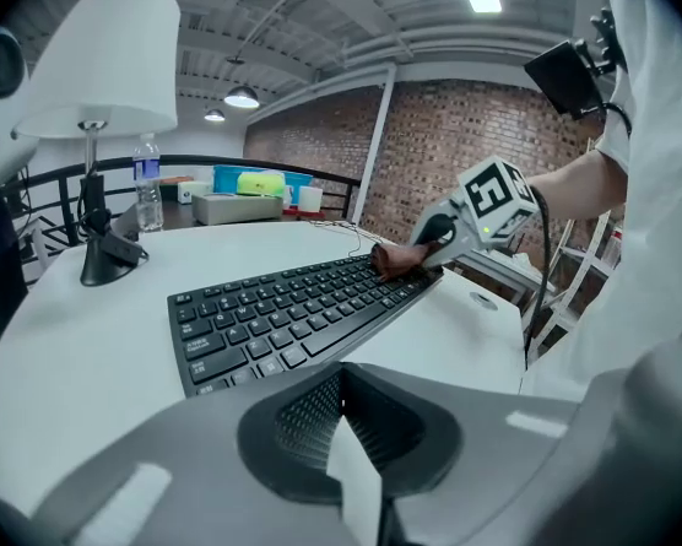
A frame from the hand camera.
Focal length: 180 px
* **closer one (the brick wall located at (476, 130), the point at (425, 304)):** The point at (425, 304).
* **closer one (the point at (225, 167), the point at (380, 109)):** The point at (225, 167).
* **closer one (the point at (259, 246), the point at (466, 217)):** The point at (466, 217).
* **closer one (the point at (390, 144), the point at (279, 115)):** The point at (390, 144).
* **point-to-point distance the brick wall located at (476, 130)–the point at (380, 109):** 115.8 cm.
* **measured distance the point at (425, 304) to the point at (466, 217):** 13.9 cm.
* **measured distance the point at (390, 144) to the point at (279, 115):** 325.6 cm.
